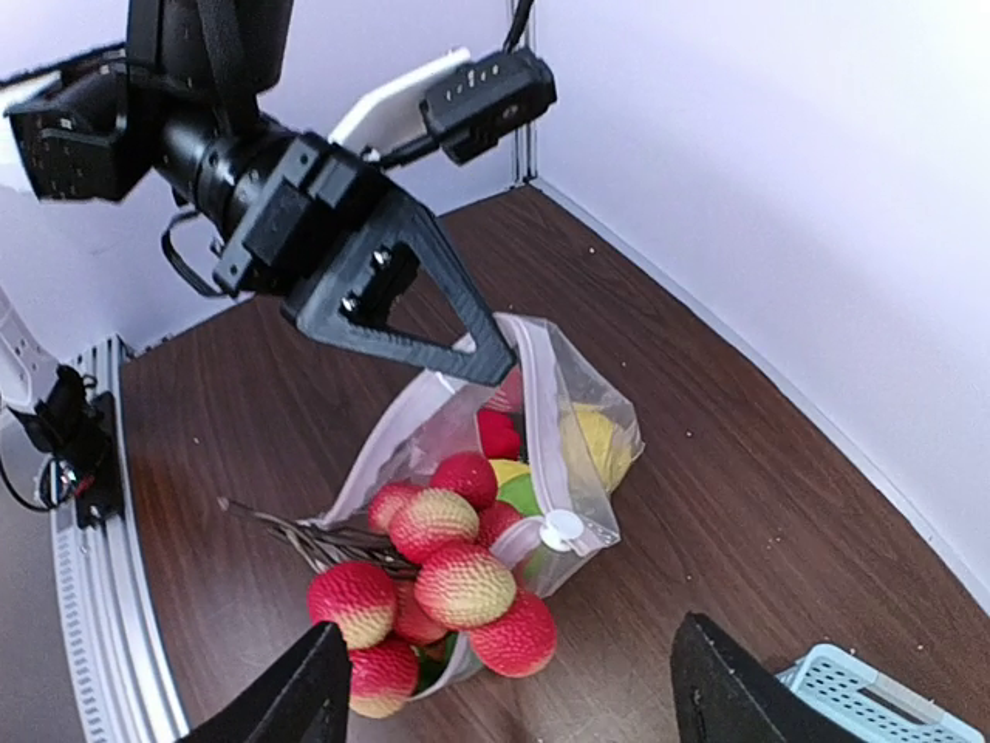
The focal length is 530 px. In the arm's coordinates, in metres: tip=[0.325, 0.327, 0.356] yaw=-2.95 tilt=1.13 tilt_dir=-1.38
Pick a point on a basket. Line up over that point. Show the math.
Basket: pixel (851, 692)
Where the gripper would land: (518, 722)
Error right in the picture ≈ 0.264 m
Error up in the picture ≈ -0.021 m, ignoring height (the point only appears above the landing spot because of the viewpoint)
Picture right, in the arm's axes = (cos(yaw), sin(yaw)) = (cos(-2.95), sin(-2.95)) = (-0.982, -0.190)
Picture up, in the arm's axes = (-sin(yaw), cos(yaw)) = (0.190, -0.982)
Move = error right × picture right + error up × picture up = 0.264 × (-0.982, -0.190) + (-0.021) × (0.190, -0.982) = (-0.263, -0.030) m
Goal = tip + move = (0.325, 0.327) + (-0.263, -0.030) = (0.062, 0.297) m
Length of the move = √((-0.263)² + (-0.030)²) = 0.265 m
Lined up already (within 0.02 m)? 0.265 ≥ 0.02, so no
